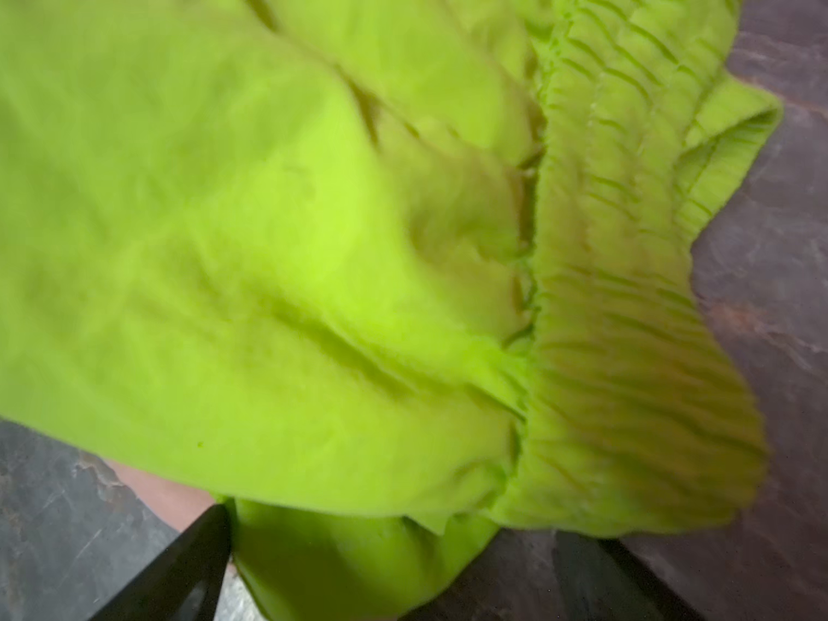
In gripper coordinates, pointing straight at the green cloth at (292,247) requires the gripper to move up.
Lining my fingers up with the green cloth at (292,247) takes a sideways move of 2 centimeters left.
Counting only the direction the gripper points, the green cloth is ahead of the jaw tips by 2 centimeters.
